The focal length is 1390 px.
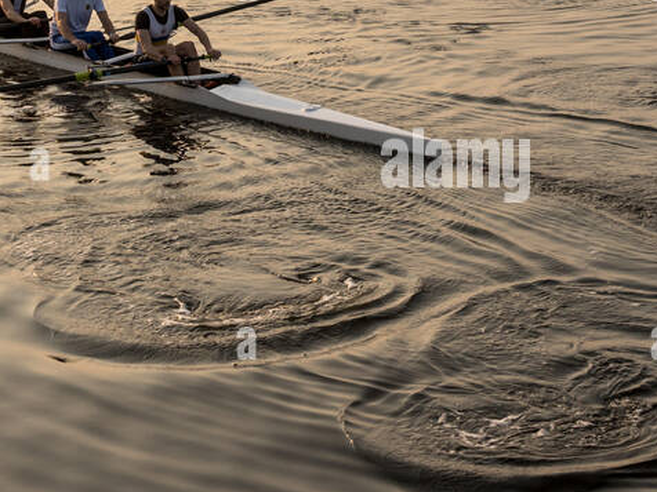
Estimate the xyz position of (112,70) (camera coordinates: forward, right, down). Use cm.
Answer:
(1950, -297, -243)

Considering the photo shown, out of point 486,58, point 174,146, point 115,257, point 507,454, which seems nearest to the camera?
point 507,454

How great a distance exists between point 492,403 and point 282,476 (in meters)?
1.68

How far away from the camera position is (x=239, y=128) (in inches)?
700

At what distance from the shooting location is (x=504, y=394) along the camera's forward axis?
1009 cm

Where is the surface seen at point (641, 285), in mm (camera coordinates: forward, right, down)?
(11922, 2730, 352)

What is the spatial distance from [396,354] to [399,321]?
0.63m

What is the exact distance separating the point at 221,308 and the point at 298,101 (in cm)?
646

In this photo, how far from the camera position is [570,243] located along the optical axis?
42.9 feet

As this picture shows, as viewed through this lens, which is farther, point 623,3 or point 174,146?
point 623,3

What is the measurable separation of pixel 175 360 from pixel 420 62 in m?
10.3

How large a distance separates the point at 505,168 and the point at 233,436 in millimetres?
6382

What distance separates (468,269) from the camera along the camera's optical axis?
1253 cm

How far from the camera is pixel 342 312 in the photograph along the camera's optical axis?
1170 centimetres

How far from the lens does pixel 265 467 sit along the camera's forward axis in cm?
944

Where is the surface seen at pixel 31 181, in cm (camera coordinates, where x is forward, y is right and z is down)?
(1598, -333, -73)

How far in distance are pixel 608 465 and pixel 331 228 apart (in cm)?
534

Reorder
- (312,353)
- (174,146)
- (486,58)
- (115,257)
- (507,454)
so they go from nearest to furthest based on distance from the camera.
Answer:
1. (507,454)
2. (312,353)
3. (115,257)
4. (174,146)
5. (486,58)

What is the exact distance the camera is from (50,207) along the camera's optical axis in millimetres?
14936

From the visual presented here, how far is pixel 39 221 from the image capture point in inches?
571

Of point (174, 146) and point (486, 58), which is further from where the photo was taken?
point (486, 58)

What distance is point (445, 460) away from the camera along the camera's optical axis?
931 centimetres

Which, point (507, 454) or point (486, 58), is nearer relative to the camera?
point (507, 454)
